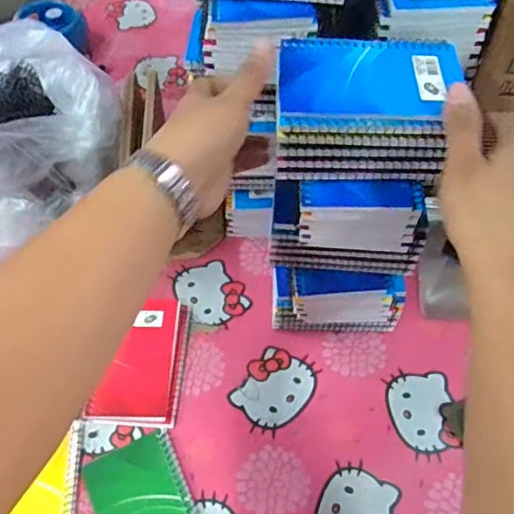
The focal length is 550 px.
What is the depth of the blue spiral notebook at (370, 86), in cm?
39.4
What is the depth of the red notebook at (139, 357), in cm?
57.6
